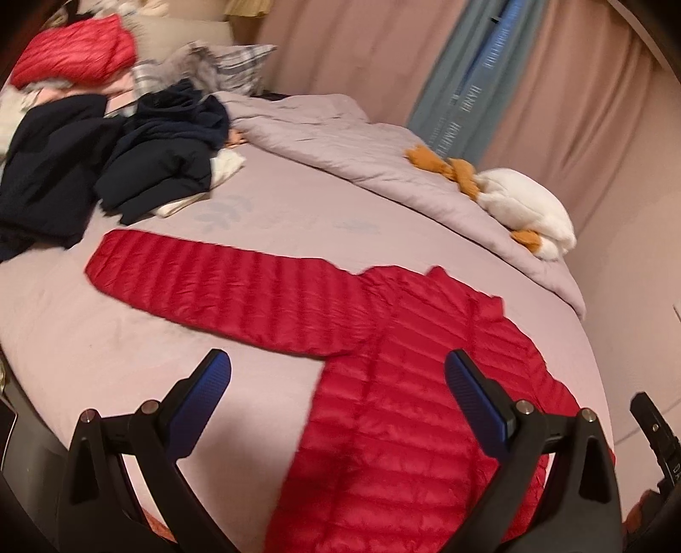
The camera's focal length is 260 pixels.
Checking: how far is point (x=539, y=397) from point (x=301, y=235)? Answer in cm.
That's roughly 55.2 cm.

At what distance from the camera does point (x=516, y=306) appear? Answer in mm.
Roughly 569 mm from the viewpoint.

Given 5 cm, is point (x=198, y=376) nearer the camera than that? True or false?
False.

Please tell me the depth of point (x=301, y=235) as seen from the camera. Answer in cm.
47.7 cm from the camera.

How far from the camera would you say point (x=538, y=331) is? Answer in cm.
The depth is 52.9 cm.

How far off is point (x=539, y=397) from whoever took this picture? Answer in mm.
Point (x=539, y=397) sits about 348 mm away.

